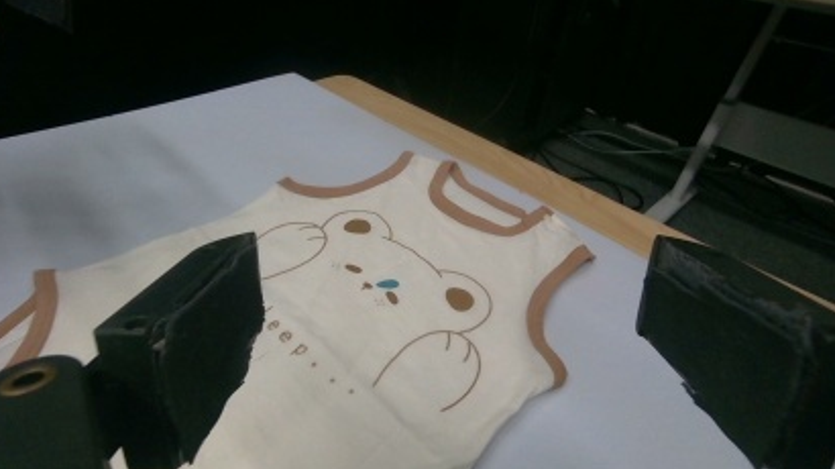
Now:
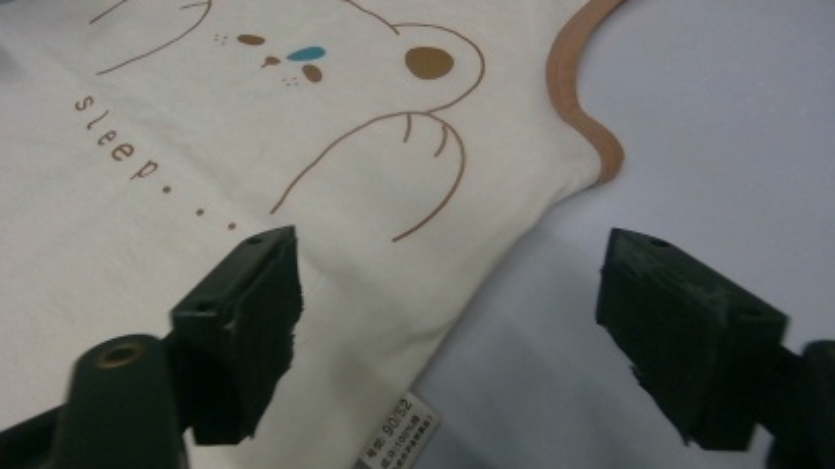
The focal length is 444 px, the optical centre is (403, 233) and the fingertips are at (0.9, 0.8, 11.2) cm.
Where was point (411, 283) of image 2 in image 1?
[452, 437]
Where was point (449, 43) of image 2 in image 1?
[471, 287]
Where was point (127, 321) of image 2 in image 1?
[296, 445]
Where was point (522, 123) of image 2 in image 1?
[512, 346]
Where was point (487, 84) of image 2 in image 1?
[493, 318]
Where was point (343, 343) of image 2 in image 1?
[416, 466]
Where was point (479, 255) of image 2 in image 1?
[489, 424]
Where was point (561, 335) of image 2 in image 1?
out of view
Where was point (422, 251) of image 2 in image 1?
[457, 419]
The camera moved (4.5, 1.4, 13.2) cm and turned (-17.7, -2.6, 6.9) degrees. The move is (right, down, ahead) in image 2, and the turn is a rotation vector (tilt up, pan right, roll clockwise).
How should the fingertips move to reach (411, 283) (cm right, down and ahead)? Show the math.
In image 1: (452, 437)
Lens distortion: small
Corrected for the turn = (452, 437) rotated by (17.7, 2.6, -6.9) degrees = (482, 281)
Parallax in x = 482 - 411 = 71 px
Pixels from centre = 482 - 403 = 79 px
Depth = (focal length · move right - pixels from centre · move ahead) / parallax = (444 · 4.5 - 79 · 13.2) / 71 = (1998 - 1042.8) / 71 = 955.2 / 71 = 13.5 cm
Right of the camera = (x - centre x) · depth / focal length = (411 - 403) · 13.5 / 444 = 0.2 cm
Down from the camera = (y - centre y) · depth / focal length = (283 - 233) · 13.5 / 444 = 1.5 cm
Offset = (right, down, depth) - fingertips = (0.2, 1.5, 13.5) - (0.9, 0.8, 11.2) = (-0.7, 0.7, 2.3) cm
Between the fingers? no
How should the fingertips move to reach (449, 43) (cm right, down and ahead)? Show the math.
In image 1: (471, 287)
Lens distortion: small
Corrected for the turn = (471, 287) rotated by (17.7, 2.6, -6.9) degrees = (491, 139)
Parallax in y = 139 - 43 = 96 px
Pixels from centre = 139 - 233 = -94 px
Depth = (focal length · move down - pixels from centre · move ahead) / parallax = (444 · 1.4 - (-94) · 13.2) / 96 = (621.6 - (-1240.8)) / 96 = 1862.4 / 96 = 19.4 cm
Right of the camera = (x - centre x) · depth / focal length = (449 - 403) · 19.4 / 444 = 2.0 cm
Down from the camera = (y - centre y) · depth / focal length = (43 - 233) · 19.4 / 444 = -8.3 cm
Offset = (right, down, depth) - fingertips = (2.0, -8.3, 19.4) - (0.9, 0.8, 11.2) = (1.1, -9.1, 8.2) cm
Between the fingers? no
